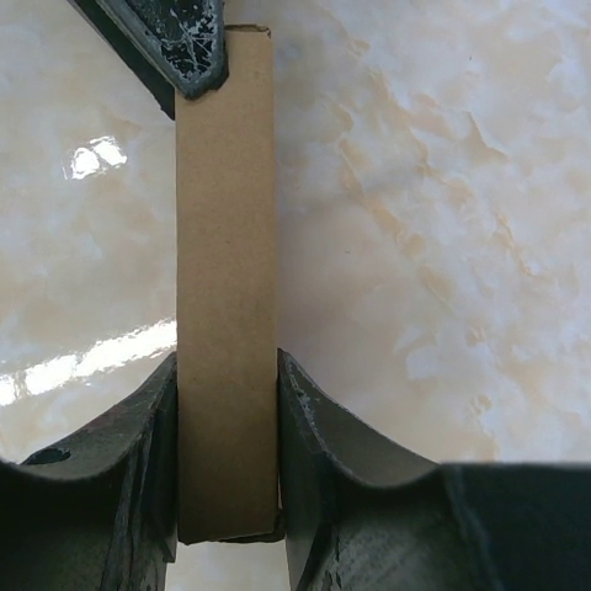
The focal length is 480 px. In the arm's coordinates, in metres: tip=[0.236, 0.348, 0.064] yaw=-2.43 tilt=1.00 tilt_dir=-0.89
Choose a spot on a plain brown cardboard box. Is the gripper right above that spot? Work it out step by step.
Plain brown cardboard box: pixel (228, 421)
Where the gripper would land: (234, 365)
Offset right in the image ≈ -0.003 m
Offset up in the image ≈ -0.014 m
Image right, in the arm's axes = (cos(yaw), sin(yaw)) = (cos(-2.43), sin(-2.43)) = (-0.757, -0.653)
Image up, in the arm's axes = (-sin(yaw), cos(yaw)) = (0.653, -0.757)
Move = offset right × image right + offset up × image up = -0.003 × (-0.757, -0.653) + (-0.014) × (0.653, -0.757) = (-0.007, 0.013) m
Target = tip + move = (0.236, 0.348) + (-0.007, 0.013) = (0.229, 0.361) m
Distance to move = √((-0.007)² + 0.013²) = 0.015 m
Lined up (within 0.02 m)? 0.015 < 0.02, so yes
